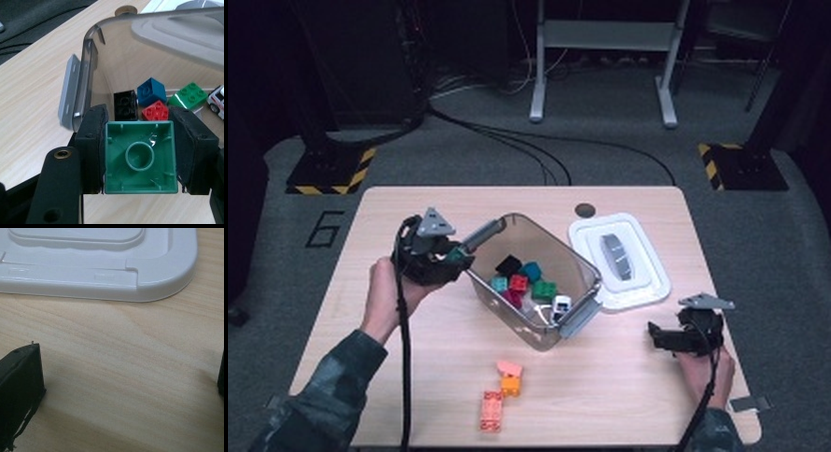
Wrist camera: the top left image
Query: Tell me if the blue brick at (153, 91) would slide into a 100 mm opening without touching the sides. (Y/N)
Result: Y.
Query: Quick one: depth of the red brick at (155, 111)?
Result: 285 mm.
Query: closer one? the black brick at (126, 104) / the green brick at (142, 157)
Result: The green brick.
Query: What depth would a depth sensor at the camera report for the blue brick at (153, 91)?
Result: 288 mm.
